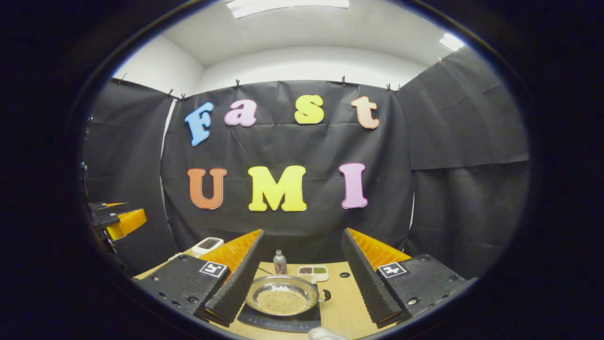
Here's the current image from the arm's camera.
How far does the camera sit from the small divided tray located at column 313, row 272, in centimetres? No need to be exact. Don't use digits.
Sixty-seven centimetres.
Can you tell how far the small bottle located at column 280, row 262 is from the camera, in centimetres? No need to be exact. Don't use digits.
Sixty-two centimetres.
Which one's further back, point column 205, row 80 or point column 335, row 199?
Point column 205, row 80.
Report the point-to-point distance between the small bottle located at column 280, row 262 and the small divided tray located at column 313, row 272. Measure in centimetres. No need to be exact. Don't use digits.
Twenty-one centimetres.
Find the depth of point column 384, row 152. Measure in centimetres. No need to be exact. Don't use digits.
Eighty-nine centimetres.
